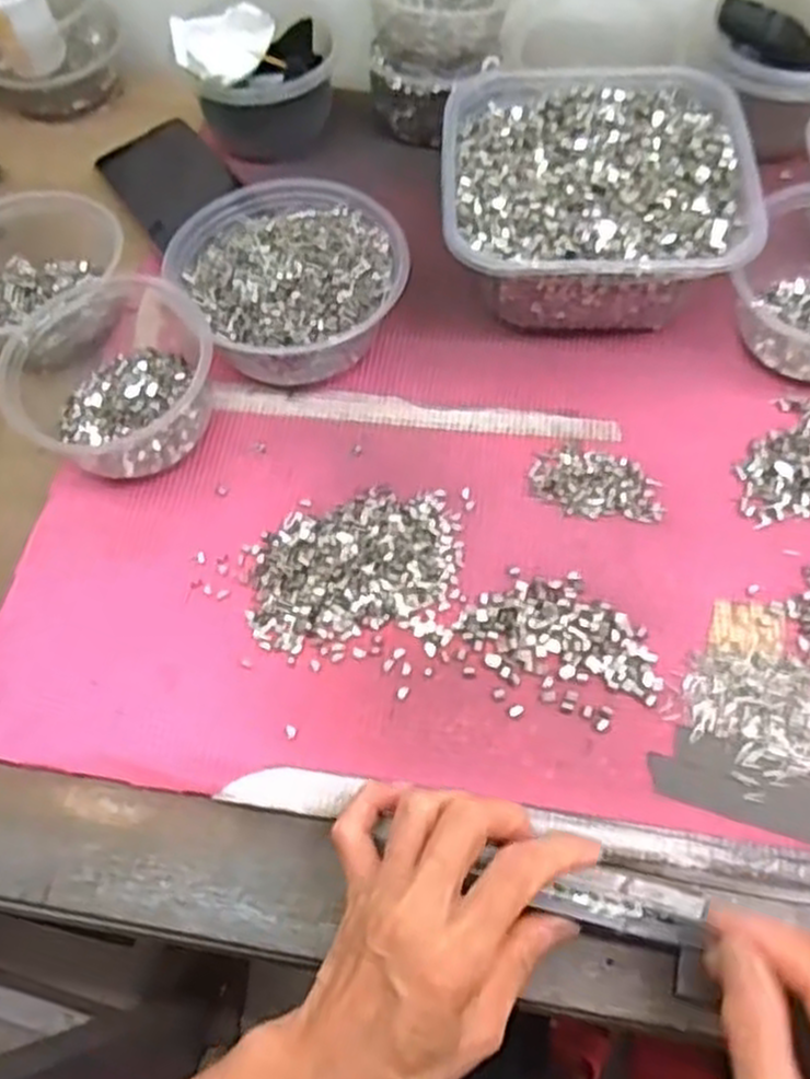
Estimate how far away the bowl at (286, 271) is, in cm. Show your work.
Opposite edges: (162, 272), (411, 272)
Physical size ≈ 14.9 cm
Size in the image = 411 - 162 = 249 px
Focal length ≈ 870 px
Depth = focal length × physical size / size in the image = 870 × 14.9 / 249 = 52.1 cm
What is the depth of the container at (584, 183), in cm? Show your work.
Opposite edges: (441, 203), (765, 203)
Physical size ≈ 19.9 cm
Size in the image = 765 - 441 = 324 px
Depth = focal length × physical size / size in the image = 870 × 19.9 / 324 = 53.4 cm
